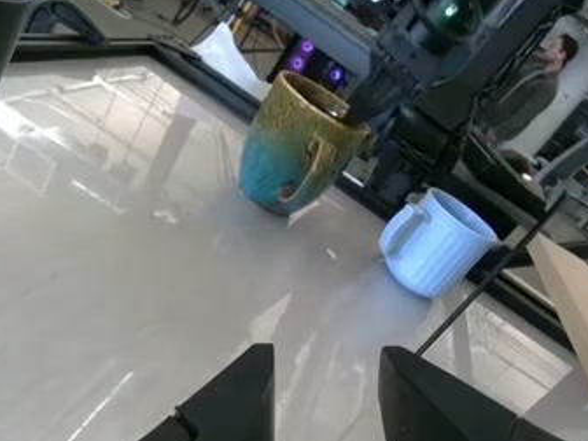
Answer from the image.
**Is there more horizontal room between the handle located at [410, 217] and the right edge of the photo than between it and the left edge?**
no

**Where would you grab the handle, its left or right side, to pull it out toward the nearest side edge of the image?**
right

**If you swept your eyes up from the bottom edge of the picture, which of the mug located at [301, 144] or the handle would you come to first?**
the handle

